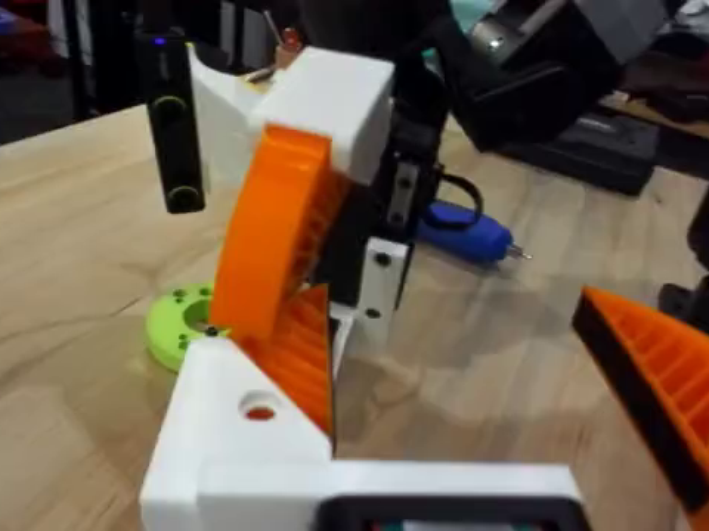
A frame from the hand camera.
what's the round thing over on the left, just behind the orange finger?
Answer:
a lime-green ring with small holes
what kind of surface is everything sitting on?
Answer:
a light wooden tabletop
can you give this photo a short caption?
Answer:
robot grippers over a cluttered workbench
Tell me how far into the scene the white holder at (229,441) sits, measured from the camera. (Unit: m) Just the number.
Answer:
0.077
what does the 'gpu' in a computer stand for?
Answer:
graphics processing unit
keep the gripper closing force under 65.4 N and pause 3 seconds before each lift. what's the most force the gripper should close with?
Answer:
the closing force should stay under 65.4 N.
